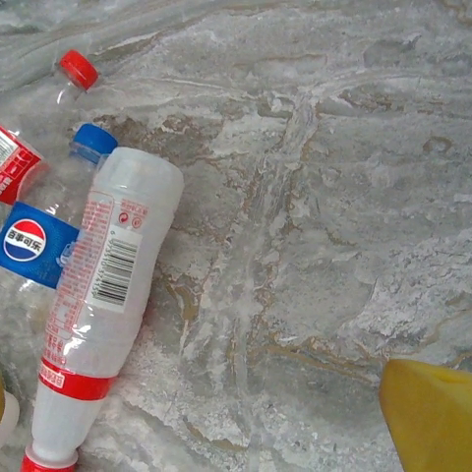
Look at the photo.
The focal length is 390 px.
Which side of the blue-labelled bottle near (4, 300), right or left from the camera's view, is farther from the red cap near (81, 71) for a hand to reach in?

Left.

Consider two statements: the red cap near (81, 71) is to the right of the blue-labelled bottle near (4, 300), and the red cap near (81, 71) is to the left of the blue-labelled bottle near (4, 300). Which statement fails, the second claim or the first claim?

The second claim.

